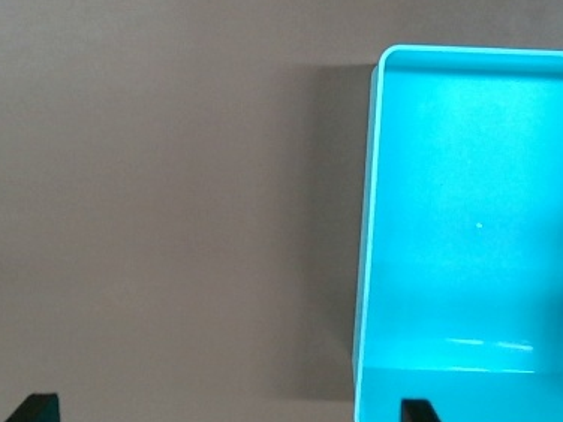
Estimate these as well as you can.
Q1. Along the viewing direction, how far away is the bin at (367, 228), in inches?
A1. around 18.5 inches

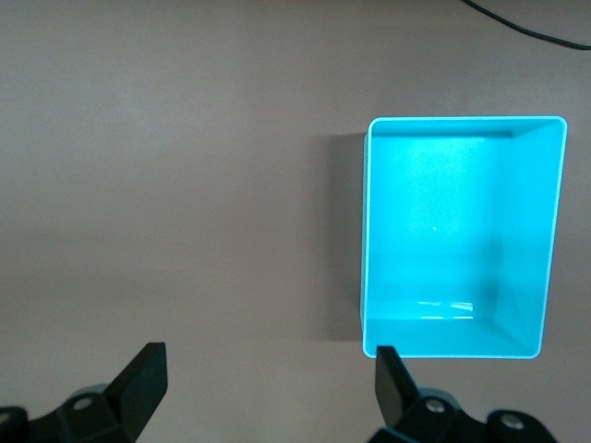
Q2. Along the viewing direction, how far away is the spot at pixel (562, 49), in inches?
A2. around 20.0 inches

